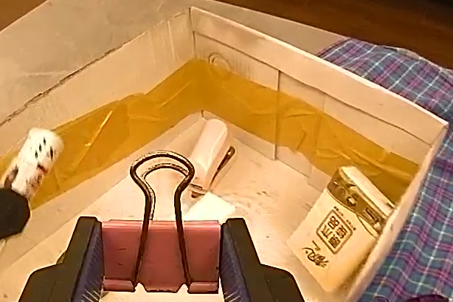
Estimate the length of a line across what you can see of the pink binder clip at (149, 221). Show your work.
True size ≈ 2.9 cm
Opposite edges: (111, 220), (219, 223)
Size in the image = √((219 - 111)² + (223 - 220)²) = 108 px
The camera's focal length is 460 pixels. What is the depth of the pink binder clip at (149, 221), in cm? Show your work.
Depth = focal length × true size / size in the image = 460 × 2.9 / 108 = 12.4 cm
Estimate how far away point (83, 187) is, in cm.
37.1
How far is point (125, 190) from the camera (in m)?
0.39
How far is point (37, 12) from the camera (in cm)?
66.6
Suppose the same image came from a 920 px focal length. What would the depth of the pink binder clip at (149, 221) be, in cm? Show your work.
Depth = focal length × true size / size in the image = 920 × 2.9 / 108 = 24.7 cm
